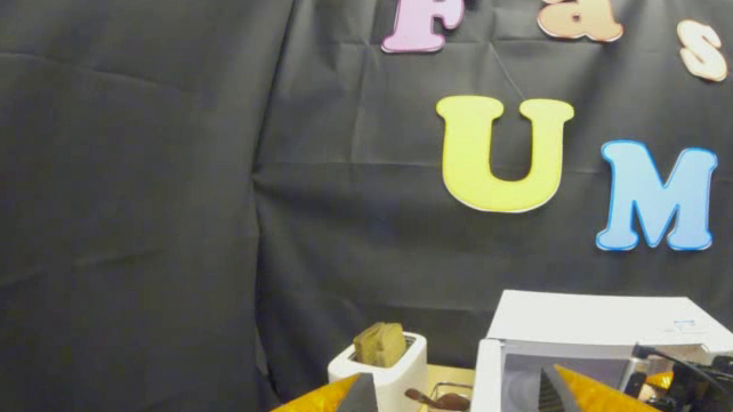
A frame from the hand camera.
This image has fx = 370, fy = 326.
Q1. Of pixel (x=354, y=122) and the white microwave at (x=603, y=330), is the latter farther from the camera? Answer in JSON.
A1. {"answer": false}

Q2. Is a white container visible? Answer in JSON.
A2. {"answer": true}

